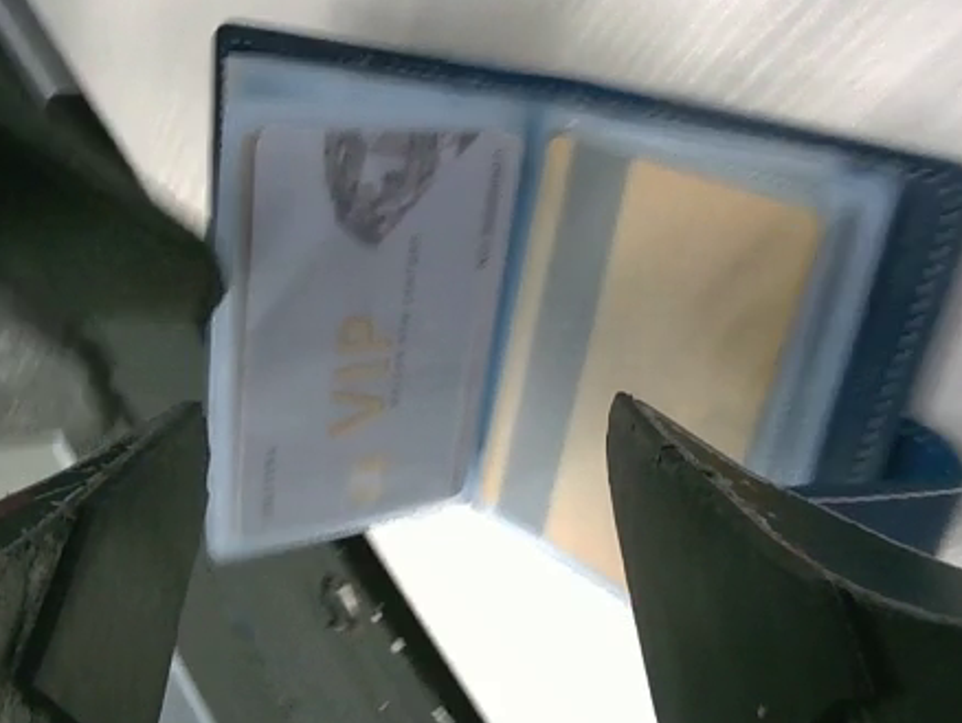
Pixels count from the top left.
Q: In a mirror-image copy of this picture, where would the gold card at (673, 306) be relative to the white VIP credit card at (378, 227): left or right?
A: Left
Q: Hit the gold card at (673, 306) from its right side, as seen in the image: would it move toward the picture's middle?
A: Yes
